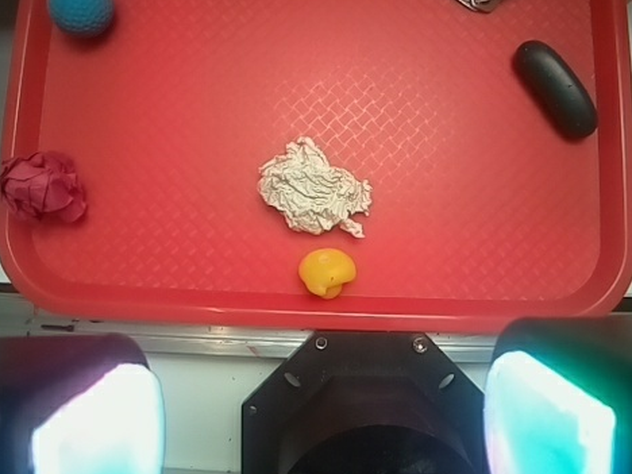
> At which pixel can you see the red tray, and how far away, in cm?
x=305, y=312, 27.5 cm
